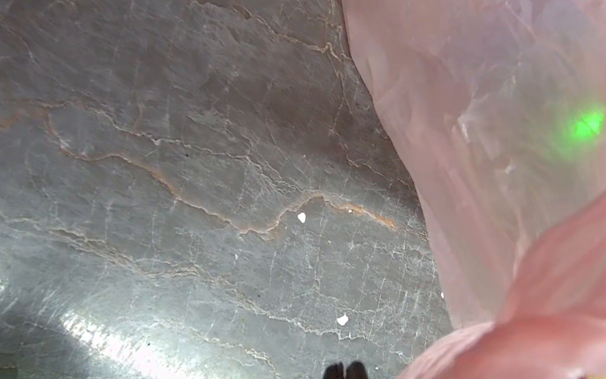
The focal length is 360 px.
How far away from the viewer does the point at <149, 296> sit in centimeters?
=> ~21.1 cm
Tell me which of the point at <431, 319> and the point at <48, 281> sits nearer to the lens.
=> the point at <48, 281>
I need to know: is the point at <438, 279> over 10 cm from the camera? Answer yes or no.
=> yes
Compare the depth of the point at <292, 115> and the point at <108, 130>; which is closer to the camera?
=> the point at <108, 130>
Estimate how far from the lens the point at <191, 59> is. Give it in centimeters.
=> ~21.0 cm
